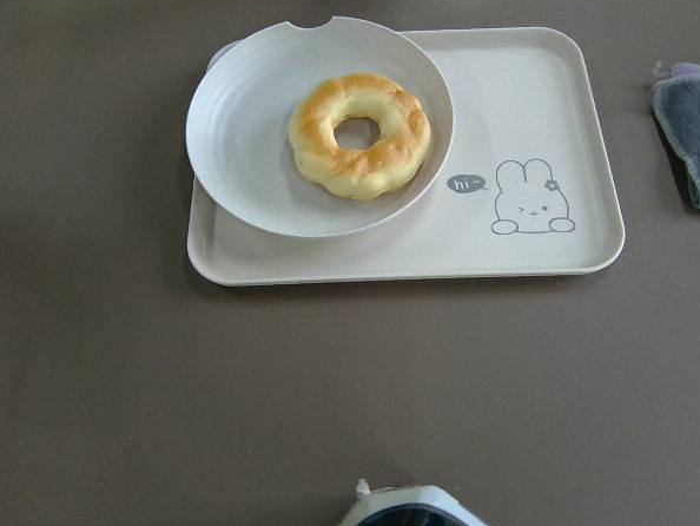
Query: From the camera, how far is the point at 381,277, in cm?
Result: 37.6
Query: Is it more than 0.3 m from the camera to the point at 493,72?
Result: Yes.
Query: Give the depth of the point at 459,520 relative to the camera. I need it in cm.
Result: 24.7
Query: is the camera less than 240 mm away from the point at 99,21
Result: No.
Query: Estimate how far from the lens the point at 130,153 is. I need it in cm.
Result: 43.5
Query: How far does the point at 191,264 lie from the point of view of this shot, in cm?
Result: 39.5
